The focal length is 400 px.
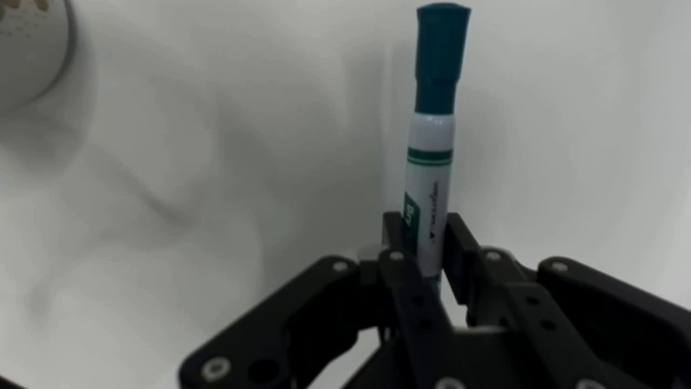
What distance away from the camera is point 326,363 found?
0.375ft

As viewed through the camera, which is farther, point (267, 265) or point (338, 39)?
point (267, 265)

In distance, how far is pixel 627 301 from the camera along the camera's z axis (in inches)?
4.09

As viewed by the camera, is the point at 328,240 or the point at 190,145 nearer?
the point at 190,145

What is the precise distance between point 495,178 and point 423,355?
14.7 centimetres

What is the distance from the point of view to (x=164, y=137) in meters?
0.187

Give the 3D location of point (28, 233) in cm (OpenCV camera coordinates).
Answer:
(-15.9, 1.9, 19.7)

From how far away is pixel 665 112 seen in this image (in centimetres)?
20.0

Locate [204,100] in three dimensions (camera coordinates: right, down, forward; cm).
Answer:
(-6.7, -4.4, 18.3)

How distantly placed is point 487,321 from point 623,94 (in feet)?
0.497

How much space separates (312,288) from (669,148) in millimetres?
208

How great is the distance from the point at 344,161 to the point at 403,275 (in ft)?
0.300

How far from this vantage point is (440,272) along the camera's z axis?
0.533ft

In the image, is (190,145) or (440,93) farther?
(190,145)

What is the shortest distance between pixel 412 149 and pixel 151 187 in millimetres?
130

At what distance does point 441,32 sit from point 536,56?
8.4 cm

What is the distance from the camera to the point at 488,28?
0.182 m

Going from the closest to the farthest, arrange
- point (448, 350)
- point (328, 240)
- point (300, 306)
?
point (448, 350)
point (300, 306)
point (328, 240)

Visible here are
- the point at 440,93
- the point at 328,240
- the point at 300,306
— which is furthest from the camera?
the point at 328,240

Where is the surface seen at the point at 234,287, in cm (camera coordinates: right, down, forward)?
(-6.2, 4.9, 21.4)

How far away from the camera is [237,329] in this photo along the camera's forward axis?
9.3cm

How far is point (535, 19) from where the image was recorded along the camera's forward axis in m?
0.182

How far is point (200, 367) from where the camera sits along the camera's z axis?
81mm
